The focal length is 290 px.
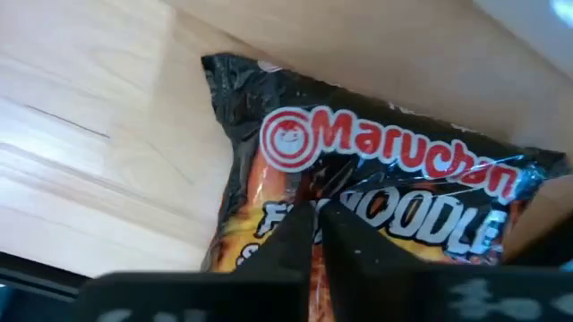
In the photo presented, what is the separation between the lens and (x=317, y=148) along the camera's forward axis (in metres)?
0.099

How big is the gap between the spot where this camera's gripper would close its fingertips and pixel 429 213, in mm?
45

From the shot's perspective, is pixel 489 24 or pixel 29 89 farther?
pixel 29 89

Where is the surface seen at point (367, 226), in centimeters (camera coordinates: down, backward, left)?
(1.8, -7.5, -2.1)

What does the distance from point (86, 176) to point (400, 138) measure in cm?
15.1

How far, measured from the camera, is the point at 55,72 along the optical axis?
0.118 metres

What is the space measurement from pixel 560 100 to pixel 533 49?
0.026 m

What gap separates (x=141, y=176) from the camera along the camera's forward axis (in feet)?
0.472

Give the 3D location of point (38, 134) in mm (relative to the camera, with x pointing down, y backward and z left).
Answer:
(-12, -135, 117)

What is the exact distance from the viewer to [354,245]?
0.067 meters

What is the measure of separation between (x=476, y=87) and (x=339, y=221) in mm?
80

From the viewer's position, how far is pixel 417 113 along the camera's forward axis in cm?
11.7

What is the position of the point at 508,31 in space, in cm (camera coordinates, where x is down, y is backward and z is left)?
(-4.5, -10.0, -7.8)

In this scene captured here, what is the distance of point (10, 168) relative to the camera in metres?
0.148

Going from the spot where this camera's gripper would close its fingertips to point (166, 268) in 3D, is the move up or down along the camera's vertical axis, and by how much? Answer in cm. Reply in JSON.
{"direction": "down", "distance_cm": 5.1}

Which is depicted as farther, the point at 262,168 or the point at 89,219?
the point at 89,219

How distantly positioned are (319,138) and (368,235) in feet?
0.130

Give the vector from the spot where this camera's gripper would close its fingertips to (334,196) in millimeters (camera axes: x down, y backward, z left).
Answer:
(-5, 6, -7)

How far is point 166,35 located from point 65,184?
0.338 feet

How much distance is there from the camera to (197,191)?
0.481ft

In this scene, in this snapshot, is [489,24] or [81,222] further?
[81,222]

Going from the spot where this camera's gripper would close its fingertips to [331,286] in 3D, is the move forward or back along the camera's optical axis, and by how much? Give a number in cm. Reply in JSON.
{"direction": "back", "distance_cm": 1.9}

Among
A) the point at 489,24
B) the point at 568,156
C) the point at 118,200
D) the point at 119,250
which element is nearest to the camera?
the point at 489,24

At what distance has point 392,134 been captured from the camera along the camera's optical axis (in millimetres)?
102

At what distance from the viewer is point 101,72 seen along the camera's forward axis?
0.383 feet

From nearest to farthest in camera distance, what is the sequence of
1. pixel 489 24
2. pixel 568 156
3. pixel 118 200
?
pixel 489 24 → pixel 568 156 → pixel 118 200

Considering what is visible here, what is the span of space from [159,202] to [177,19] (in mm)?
93
